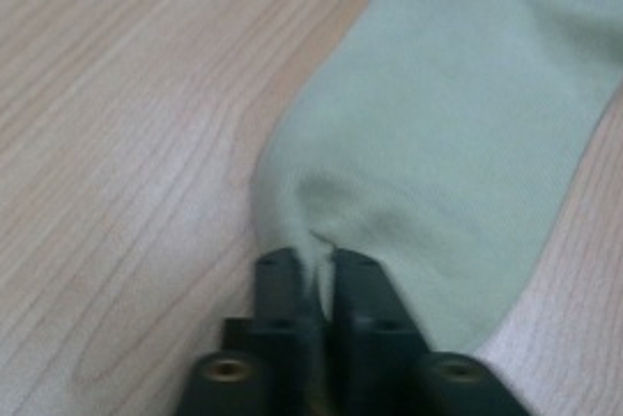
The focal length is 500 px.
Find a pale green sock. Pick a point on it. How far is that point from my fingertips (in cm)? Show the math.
Where the fingertips would meet: pixel (309, 309), depth: about 11.4 cm
Pale green sock: pixel (419, 157), depth: about 12.7 cm
Forward = object depth - fingertip depth = 12.7 - 11.4 = 1.3 cm
Right of the fingertips: about 2.9 cm
Down from the fingertips: about -3.8 cm
Total distance = sqrt(forward^2 + right^2 + down^2) = sqrt(1.3^2 + 2.9^2 + (-3.8)^2) = 5.0 cm
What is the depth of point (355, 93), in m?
0.131
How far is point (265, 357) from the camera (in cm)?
7.5
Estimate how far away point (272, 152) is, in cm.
12.5
